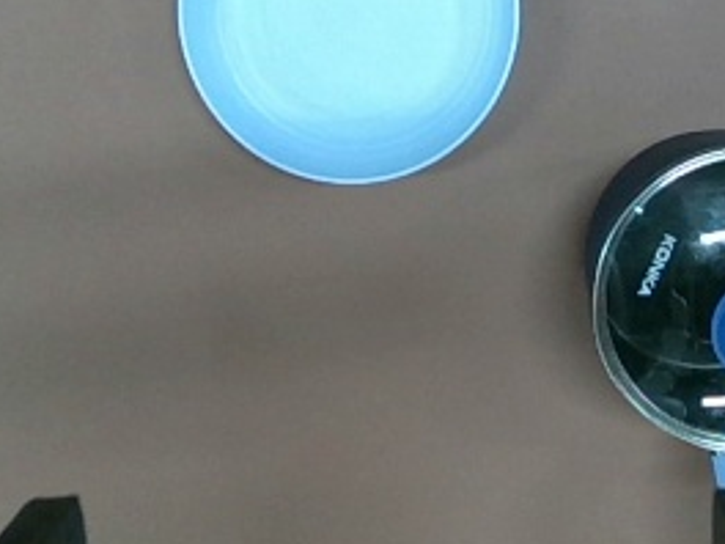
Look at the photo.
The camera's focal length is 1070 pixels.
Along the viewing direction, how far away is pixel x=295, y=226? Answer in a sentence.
It's roughly 672 mm from the lens.
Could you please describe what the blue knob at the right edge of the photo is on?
The blue knob is on the clear glass lid.
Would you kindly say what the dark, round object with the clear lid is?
It appears to be a cooking pot with a glass lid.
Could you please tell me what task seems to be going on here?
Possibly handling kitchenware on a table
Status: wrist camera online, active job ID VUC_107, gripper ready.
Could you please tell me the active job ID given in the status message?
VUC_107
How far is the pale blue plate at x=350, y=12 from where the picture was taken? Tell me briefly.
Close to 627 mm.
